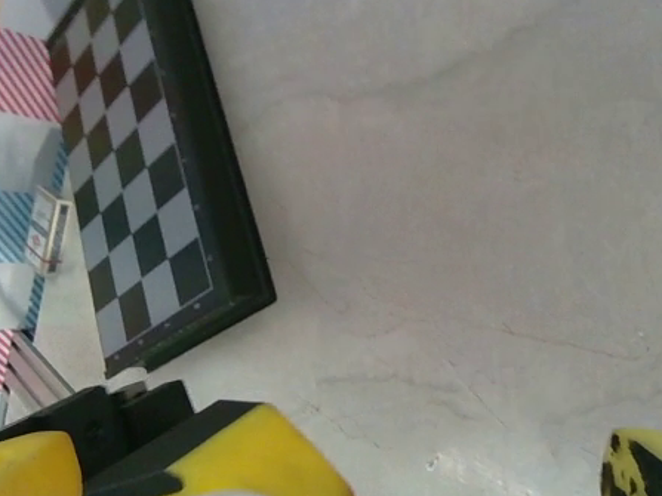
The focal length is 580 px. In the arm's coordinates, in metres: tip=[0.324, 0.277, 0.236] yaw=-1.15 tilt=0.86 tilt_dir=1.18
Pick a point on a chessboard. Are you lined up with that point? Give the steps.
Chessboard: at (145, 168)
Spot straight below the gripper: (643, 362)
Gap right in the picture ≈ -0.337 m
Gap up in the picture ≈ 0.142 m
Picture right, in the arm's axes = (cos(yaw), sin(yaw)) = (cos(-1.15), sin(-1.15)) = (0.408, -0.913)
Picture up, in the arm's axes = (-sin(yaw), cos(yaw)) = (0.913, 0.408)
Move = gap right × picture right + gap up × picture up = -0.337 × (0.408, -0.913) + 0.142 × (0.913, 0.408) = (-0.008, 0.366) m
Target = tip + move = (0.324, 0.277) + (-0.008, 0.366) = (0.316, 0.643) m
Distance to move = √((-0.008)² + 0.366²) = 0.366 m
Lined up (within 0.02 m)? 0.366 ≥ 0.02, so no
